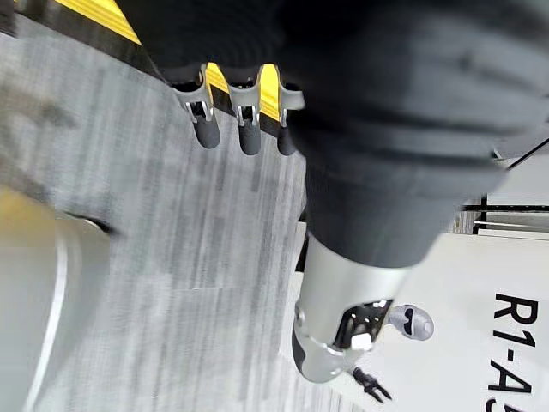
Q: From where this photo was taken, how far away is the point at (380,220), in cm?
A: ~6.2 cm
Q: What's the distance to the point at (202,246) from the camera position, in cm?
A: ~66.8 cm
Q: What distance separates the point at (111,232) from the camera, in cm?
A: ~52.4 cm
Q: Say the depth of the point at (523,268). Use cm.
A: ~41.4 cm
